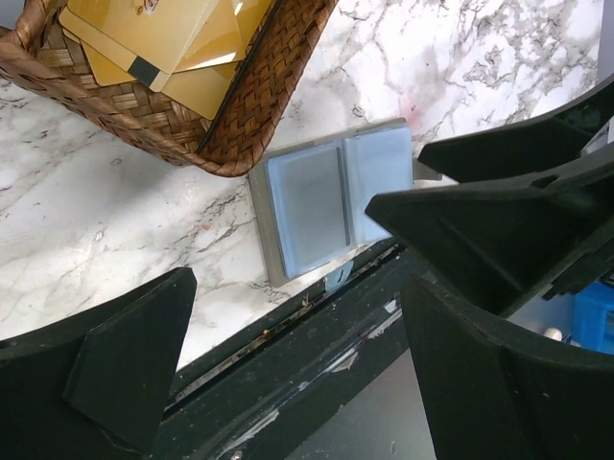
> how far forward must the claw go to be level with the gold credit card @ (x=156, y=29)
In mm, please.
133 millimeters
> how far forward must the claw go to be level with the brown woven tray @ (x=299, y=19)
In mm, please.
137 millimeters
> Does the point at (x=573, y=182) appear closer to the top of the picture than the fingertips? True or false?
true
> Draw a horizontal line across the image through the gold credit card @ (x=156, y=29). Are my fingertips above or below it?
below
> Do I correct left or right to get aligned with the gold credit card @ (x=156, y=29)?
left
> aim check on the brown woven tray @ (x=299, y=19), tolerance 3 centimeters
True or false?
false
